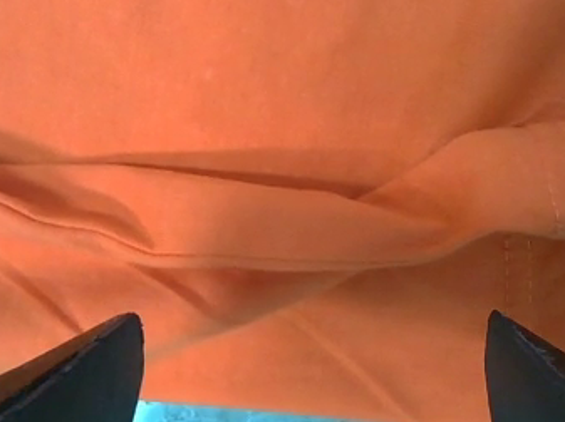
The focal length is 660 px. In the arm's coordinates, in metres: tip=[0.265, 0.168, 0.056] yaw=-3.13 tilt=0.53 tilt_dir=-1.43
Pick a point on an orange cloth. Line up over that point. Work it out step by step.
Orange cloth: at (311, 111)
Going straight down, the gripper lands at: (323, 282)
Offset right in the picture ≈ -0.005 m
Offset up in the picture ≈ 0.043 m
Picture right, in the arm's axes = (cos(yaw), sin(yaw)) = (cos(-3.13), sin(-3.13)) = (-1.000, -0.012)
Picture up, in the arm's axes = (-sin(yaw), cos(yaw)) = (0.012, -1.000)
Move = offset right · picture right + offset up · picture up = -0.005 · (-1.000, -0.012) + 0.043 · (0.012, -1.000) = (0.006, -0.043) m
New position = tip + move = (0.265, 0.168) + (0.006, -0.043) = (0.271, 0.125) m
Length of the move = √(0.006² + (-0.043)²) = 0.043 m
Lined up to begin with (within 0.02 m)? 0.043 ≥ 0.02, so no
